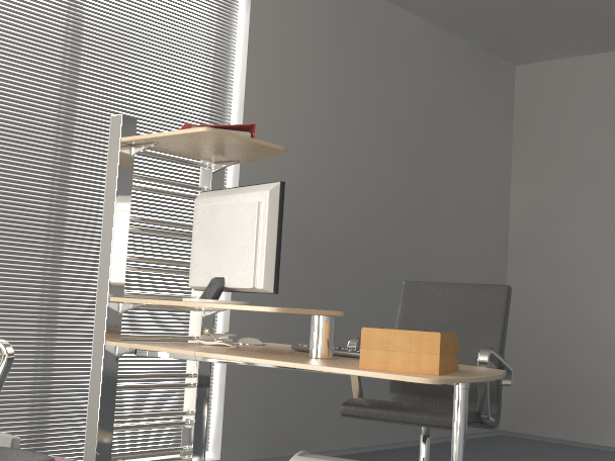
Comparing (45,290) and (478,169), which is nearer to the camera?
(45,290)

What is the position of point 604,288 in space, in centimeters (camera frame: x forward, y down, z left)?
(675, 43, -221)

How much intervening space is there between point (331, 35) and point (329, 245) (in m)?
1.31

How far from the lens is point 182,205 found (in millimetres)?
4737

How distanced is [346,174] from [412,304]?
6.05 ft

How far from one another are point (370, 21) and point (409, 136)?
2.77 feet

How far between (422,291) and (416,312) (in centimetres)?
10

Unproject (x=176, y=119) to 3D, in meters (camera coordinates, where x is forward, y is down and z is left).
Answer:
(4.71, -0.58, 0.69)

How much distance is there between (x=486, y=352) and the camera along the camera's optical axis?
11.2 ft

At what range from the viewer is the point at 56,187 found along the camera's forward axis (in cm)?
415

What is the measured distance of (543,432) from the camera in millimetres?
6934

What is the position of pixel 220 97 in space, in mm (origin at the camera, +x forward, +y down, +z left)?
(4965, -738, 486)

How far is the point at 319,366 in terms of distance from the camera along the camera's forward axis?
2557 millimetres

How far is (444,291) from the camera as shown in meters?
3.97

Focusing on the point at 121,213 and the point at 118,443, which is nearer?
the point at 121,213

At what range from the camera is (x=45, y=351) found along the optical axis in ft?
13.4

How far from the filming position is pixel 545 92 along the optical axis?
7.23m

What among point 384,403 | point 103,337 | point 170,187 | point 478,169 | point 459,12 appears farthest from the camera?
point 478,169

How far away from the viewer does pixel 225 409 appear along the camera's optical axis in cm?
486

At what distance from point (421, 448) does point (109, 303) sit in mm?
1383

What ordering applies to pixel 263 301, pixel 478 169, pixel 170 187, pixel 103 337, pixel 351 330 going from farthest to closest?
pixel 478 169 → pixel 351 330 → pixel 263 301 → pixel 170 187 → pixel 103 337

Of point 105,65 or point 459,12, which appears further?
point 459,12

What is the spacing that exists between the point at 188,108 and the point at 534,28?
2.94 metres
